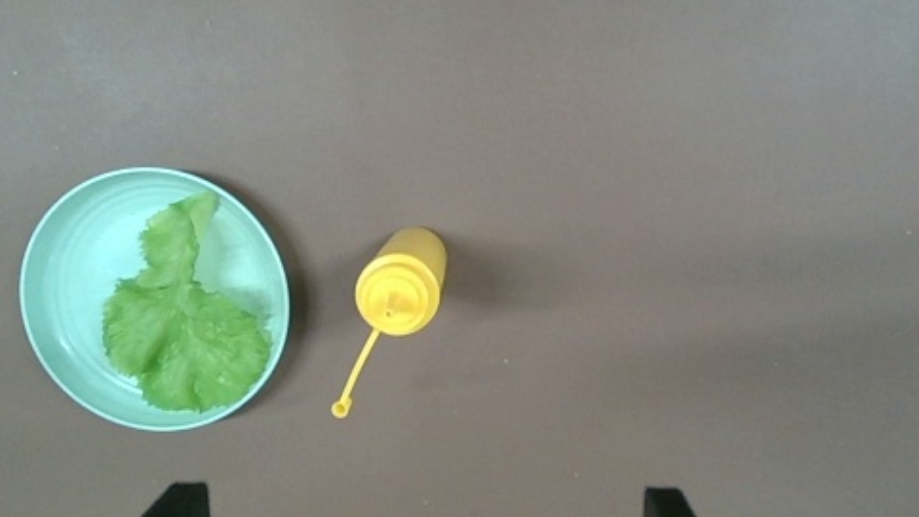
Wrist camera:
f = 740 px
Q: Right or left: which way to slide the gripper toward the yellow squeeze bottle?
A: Left.
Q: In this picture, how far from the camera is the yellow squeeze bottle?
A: Approx. 41.1 centimetres.
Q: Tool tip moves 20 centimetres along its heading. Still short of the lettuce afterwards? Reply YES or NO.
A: YES.
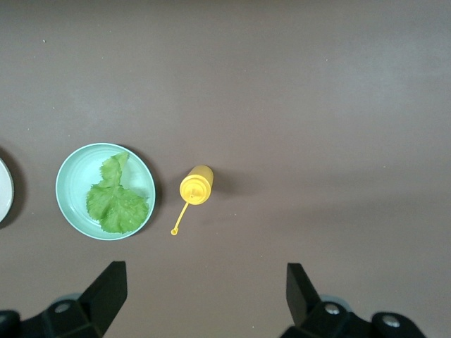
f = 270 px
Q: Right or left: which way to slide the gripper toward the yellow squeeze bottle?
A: Left.
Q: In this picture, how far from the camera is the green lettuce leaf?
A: Approx. 55.5 centimetres.
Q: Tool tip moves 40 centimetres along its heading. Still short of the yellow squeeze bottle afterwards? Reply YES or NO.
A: NO.
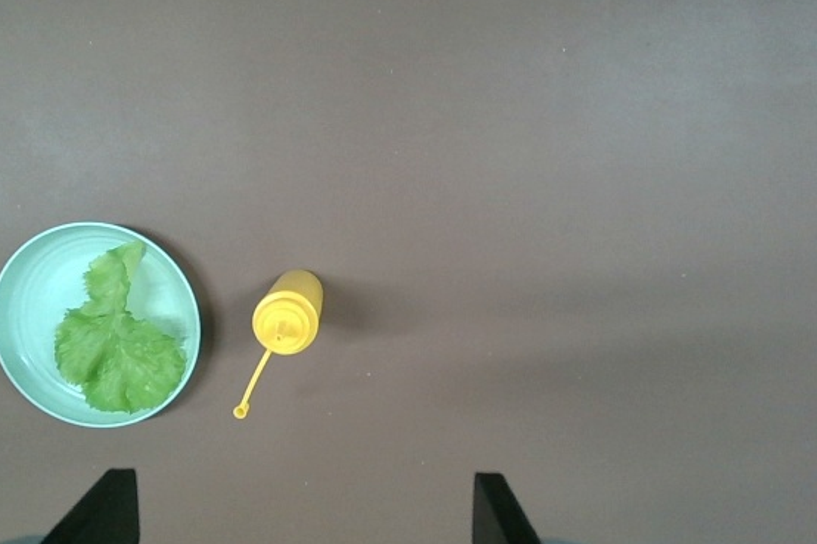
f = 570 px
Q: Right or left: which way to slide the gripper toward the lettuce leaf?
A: Left.
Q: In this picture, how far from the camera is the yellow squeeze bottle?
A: Approx. 40.7 centimetres.
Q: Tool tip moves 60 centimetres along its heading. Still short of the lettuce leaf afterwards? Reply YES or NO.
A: NO.
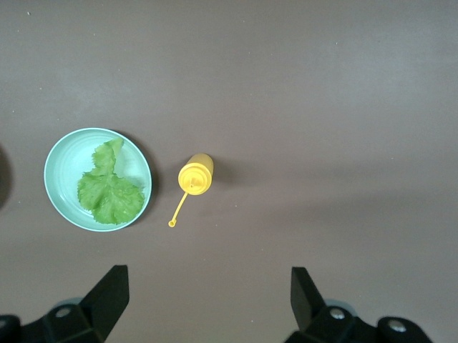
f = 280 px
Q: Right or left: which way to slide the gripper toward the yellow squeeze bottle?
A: Left.
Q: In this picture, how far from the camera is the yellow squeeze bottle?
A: Approx. 38.9 centimetres.
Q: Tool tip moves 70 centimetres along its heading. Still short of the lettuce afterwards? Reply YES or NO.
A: NO.
